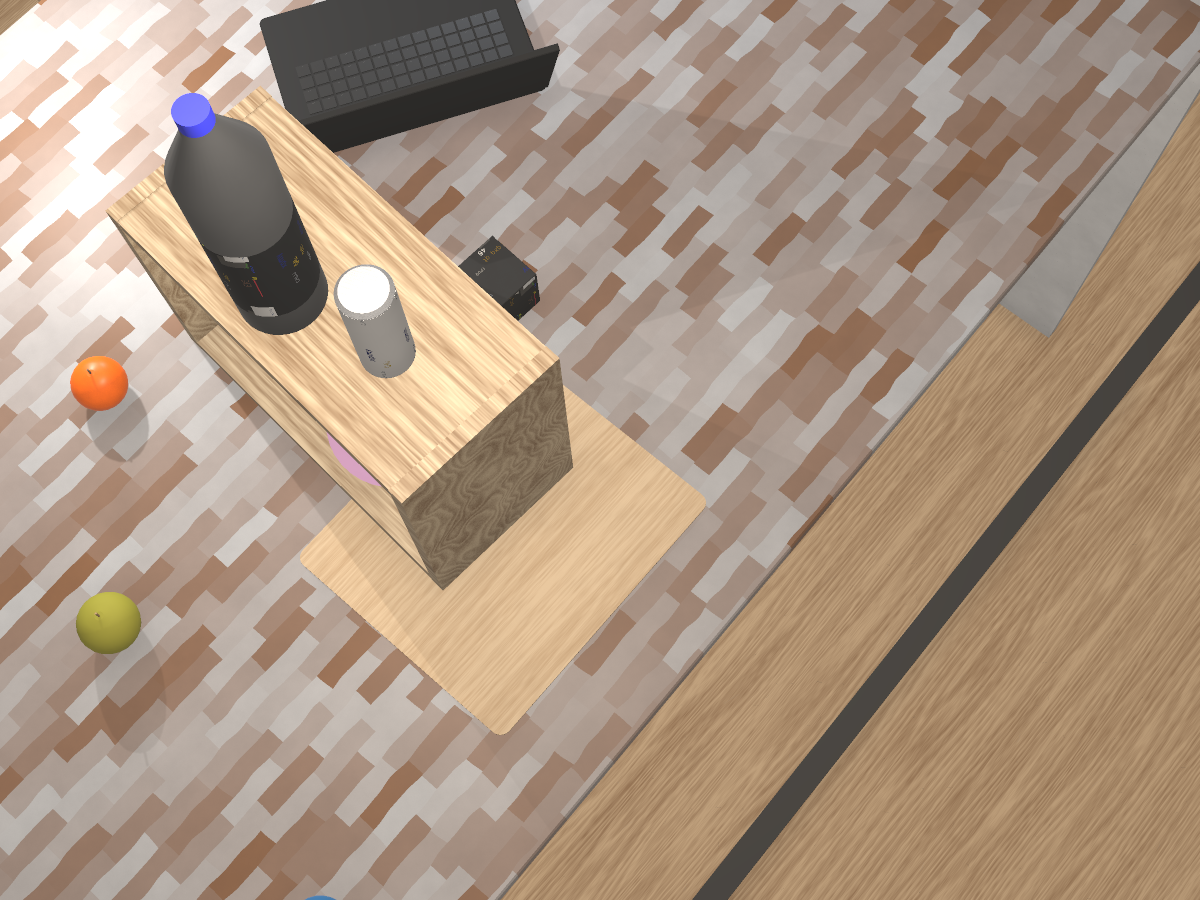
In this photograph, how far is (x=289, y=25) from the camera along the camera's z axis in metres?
1.884

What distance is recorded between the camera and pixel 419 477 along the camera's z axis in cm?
135.5

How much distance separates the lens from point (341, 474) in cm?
165.9

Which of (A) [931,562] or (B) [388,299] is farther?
(A) [931,562]

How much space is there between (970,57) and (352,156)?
777 mm

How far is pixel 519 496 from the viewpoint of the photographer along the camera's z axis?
1.598 m

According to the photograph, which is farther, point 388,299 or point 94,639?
point 94,639

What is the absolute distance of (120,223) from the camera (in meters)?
1.457

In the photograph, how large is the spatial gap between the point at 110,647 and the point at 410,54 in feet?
2.662

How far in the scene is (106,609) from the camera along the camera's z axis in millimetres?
1570

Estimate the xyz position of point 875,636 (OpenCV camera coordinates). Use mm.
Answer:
(469, 317, 2529)

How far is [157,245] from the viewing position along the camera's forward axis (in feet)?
4.748

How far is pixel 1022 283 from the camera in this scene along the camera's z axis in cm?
263.8

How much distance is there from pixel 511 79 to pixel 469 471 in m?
0.546

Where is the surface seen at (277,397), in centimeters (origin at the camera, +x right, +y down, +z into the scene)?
(-36.7, -6.0, 169.4)

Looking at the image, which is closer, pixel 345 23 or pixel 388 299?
pixel 388 299

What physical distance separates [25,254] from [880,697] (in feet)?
3.911
